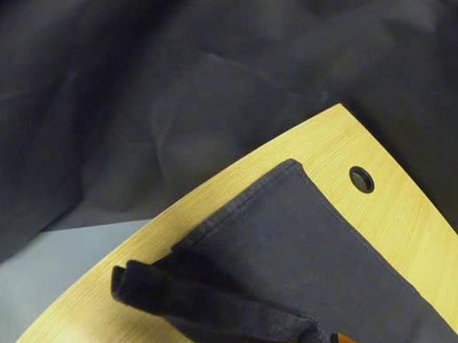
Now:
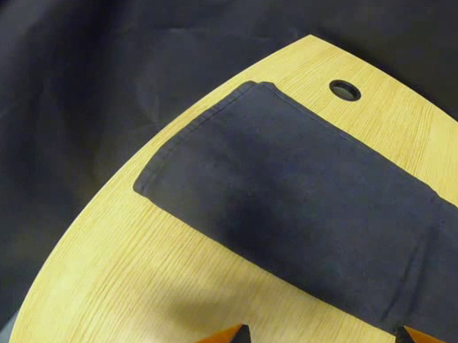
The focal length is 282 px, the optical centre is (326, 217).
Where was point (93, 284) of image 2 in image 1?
out of view
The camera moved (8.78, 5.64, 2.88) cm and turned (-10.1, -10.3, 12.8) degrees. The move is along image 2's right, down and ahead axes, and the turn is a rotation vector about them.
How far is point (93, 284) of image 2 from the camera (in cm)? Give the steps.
Same point in image 1: out of view, so can't triangulate
Depth by eye ≈ 18.6 cm
